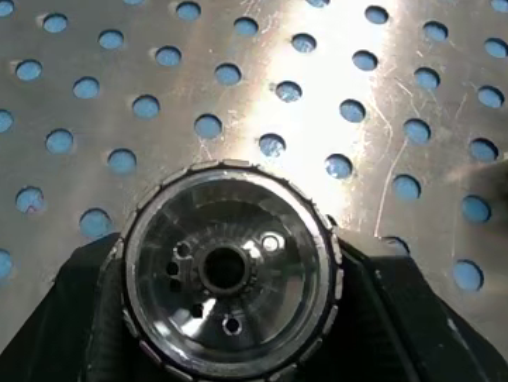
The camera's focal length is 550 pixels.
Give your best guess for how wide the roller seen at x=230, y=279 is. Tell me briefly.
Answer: About 39 mm across.
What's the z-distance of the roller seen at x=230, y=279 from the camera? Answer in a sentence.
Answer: It's roughly 97 mm from the lens.
